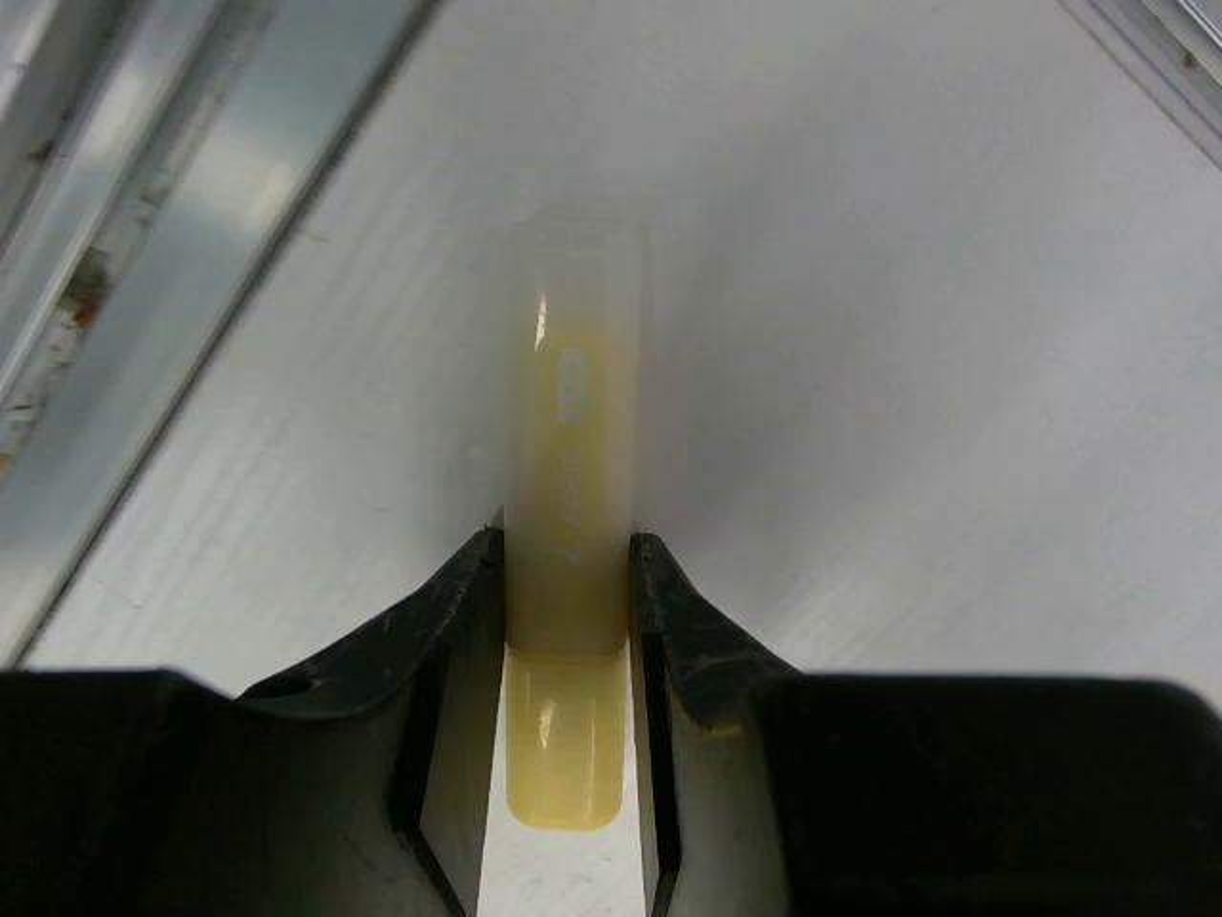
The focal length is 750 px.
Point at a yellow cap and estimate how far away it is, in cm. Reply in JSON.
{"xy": [566, 702], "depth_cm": 14.3}
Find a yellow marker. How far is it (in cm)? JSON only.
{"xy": [579, 268], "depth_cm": 13.3}
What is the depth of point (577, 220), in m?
0.13
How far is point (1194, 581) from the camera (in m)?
0.15
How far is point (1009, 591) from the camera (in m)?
0.15
